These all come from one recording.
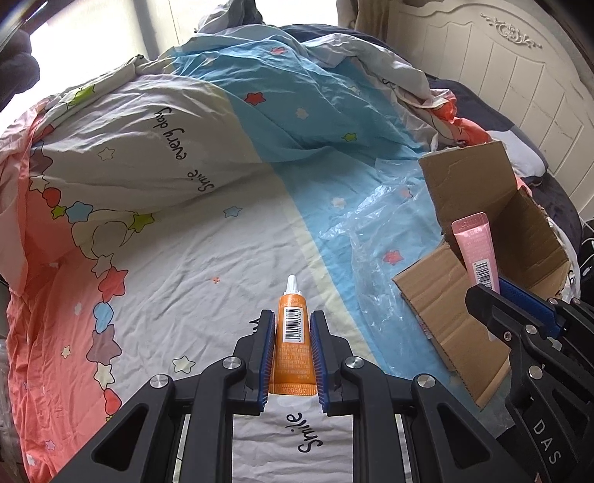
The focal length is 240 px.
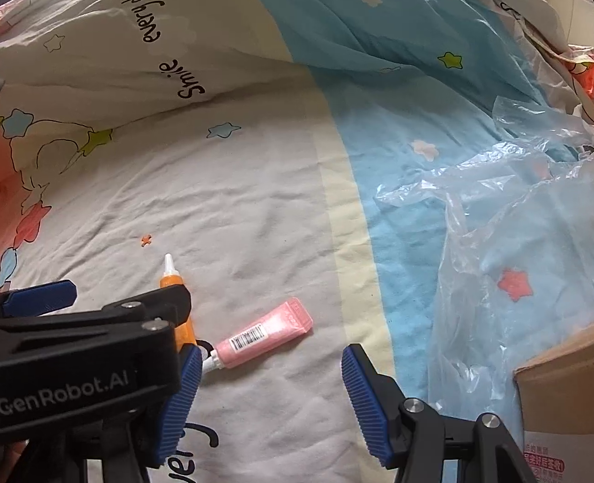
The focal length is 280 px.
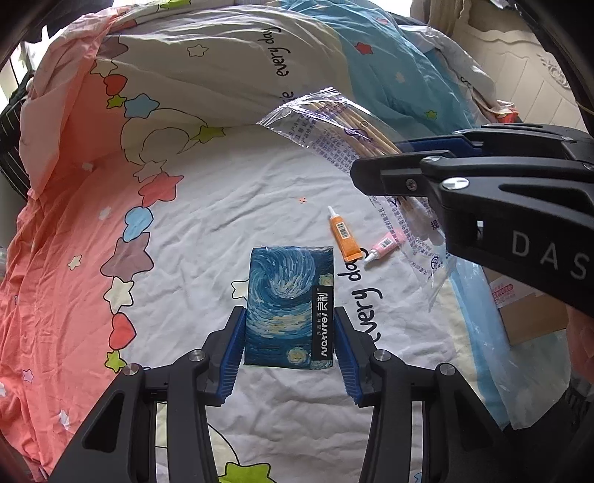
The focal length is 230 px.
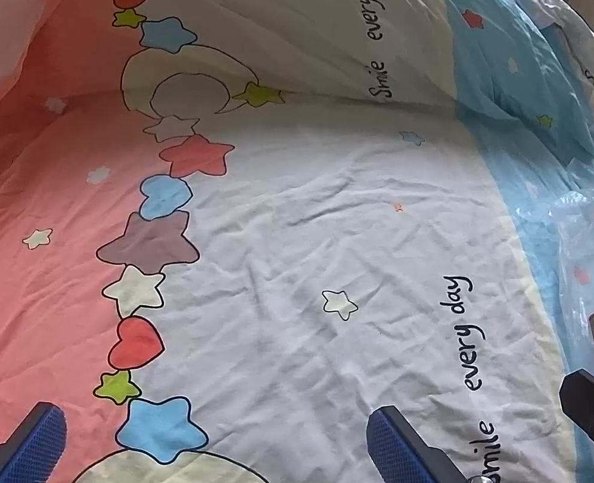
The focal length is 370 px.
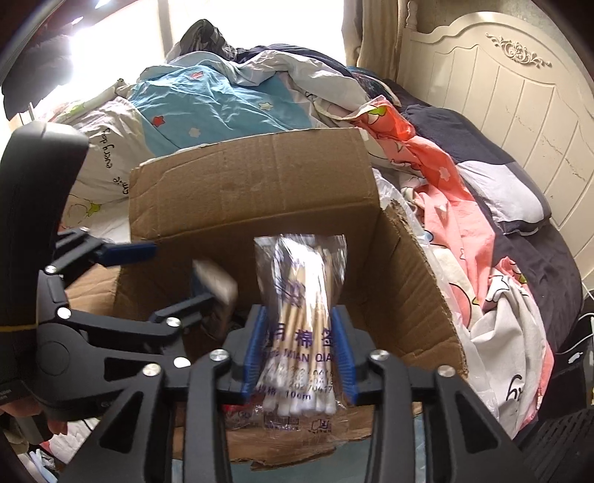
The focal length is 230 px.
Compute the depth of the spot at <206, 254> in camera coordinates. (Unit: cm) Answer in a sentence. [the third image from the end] The camera is separated from the spot at <206, 254> by 26.6 centimetres.
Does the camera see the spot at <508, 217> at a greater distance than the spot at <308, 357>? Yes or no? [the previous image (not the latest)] yes
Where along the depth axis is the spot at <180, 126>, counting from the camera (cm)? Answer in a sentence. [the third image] The estimated depth of the spot at <180, 126> from the camera is 35.7 centimetres.
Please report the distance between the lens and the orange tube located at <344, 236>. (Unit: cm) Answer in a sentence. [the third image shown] Seen from the camera, the orange tube located at <344, 236> lies at a depth of 27.0 centimetres.
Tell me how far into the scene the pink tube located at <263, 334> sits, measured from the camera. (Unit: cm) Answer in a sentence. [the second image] The range from the camera to the pink tube located at <263, 334> is 15.4 centimetres.
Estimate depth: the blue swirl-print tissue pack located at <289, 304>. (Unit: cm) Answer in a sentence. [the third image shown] Relative to the camera, the blue swirl-print tissue pack located at <289, 304> sits at a depth of 11.0 centimetres.
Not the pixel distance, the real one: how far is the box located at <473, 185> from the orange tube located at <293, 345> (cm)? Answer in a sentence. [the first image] The segment joining the box located at <473, 185> and the orange tube located at <293, 345> has a length of 27.8 centimetres.
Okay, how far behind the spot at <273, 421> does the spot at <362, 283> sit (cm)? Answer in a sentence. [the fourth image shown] The depth gap between the spot at <273, 421> and the farther spot at <362, 283> is 8.2 centimetres.
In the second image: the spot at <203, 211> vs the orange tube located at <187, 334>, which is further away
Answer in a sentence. Of the pair the spot at <203, 211> and the orange tube located at <187, 334>, the one farther out is the spot at <203, 211>.
